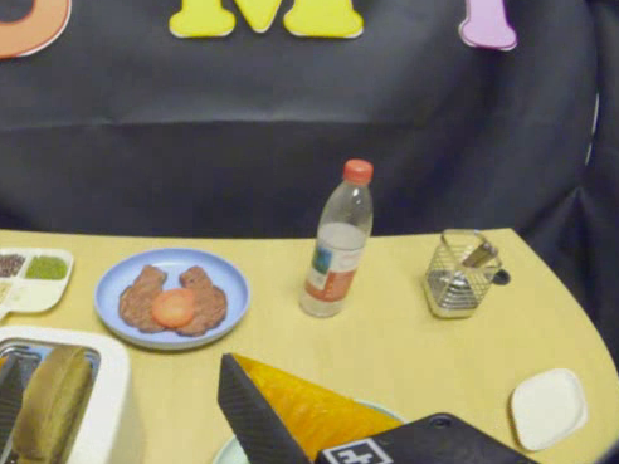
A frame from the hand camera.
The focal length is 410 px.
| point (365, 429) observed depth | 0.105 meters |
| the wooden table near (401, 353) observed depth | 0.513 meters |
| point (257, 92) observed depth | 0.701 meters |
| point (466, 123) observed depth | 0.850 meters |
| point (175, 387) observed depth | 0.409 meters |
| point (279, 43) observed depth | 0.667 meters |
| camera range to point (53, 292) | 0.473 meters |
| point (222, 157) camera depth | 0.742 meters |
